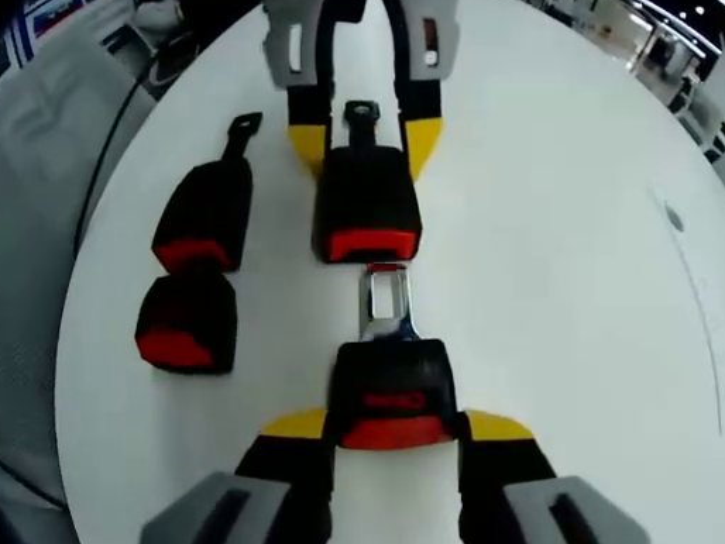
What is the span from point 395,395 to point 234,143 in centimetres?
21.1

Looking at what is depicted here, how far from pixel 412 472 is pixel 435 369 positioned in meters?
0.055

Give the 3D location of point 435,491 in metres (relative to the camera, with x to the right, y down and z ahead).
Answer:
(0.033, 0.104, 0.110)

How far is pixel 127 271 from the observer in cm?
16.2

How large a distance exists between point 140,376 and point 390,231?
16.5 centimetres

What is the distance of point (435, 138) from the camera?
0.496 feet

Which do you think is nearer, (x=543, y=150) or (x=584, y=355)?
(x=584, y=355)

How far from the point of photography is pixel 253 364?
0.138 meters

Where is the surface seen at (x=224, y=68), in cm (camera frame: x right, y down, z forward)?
(-18.6, -26.8, 29.5)

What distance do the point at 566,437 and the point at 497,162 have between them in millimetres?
199

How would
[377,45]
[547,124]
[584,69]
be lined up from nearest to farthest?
[547,124]
[377,45]
[584,69]

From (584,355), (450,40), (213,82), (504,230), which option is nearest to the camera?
(450,40)

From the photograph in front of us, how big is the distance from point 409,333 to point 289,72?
0.145 metres

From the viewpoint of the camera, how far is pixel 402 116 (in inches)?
5.59

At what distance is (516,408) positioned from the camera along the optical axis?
0.418 ft

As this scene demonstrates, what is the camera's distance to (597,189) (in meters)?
0.203

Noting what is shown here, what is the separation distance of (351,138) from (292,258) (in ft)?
0.333

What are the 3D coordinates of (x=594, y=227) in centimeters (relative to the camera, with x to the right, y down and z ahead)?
(18.2, -3.7, 18.2)

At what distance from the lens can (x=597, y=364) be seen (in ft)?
0.443

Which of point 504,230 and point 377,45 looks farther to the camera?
point 377,45

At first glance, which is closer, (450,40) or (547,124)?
(450,40)

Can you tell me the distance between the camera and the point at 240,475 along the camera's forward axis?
0.061 metres

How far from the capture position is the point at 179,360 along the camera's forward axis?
11.7 cm
